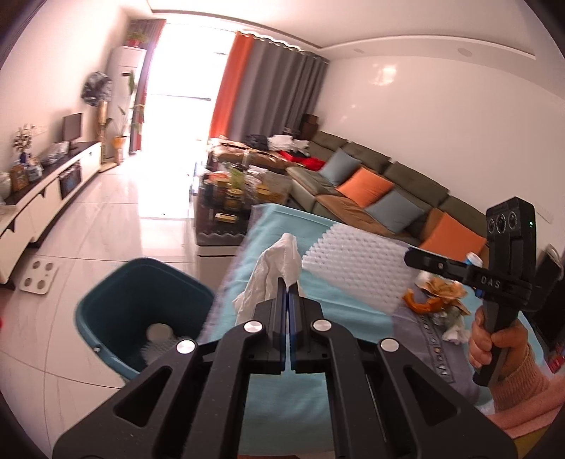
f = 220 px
1. whether the spot at x=307, y=128 is farther from the viewer than the spot at x=297, y=172
Return a boolean.
True
2. whether the spot at x=310, y=220 is farther from the viewer than the spot at x=225, y=202
Return a boolean.
False
3. whether the spot at x=369, y=122 is farther from the viewer than the spot at x=308, y=201
Return a boolean.
True
4. So how far away from us is the spot at x=167, y=119 in this picture?
9.6 feet, roughly.
5. distance from the spot at x=167, y=119 to the spot at x=369, y=122?
It comes to 10.4 feet.
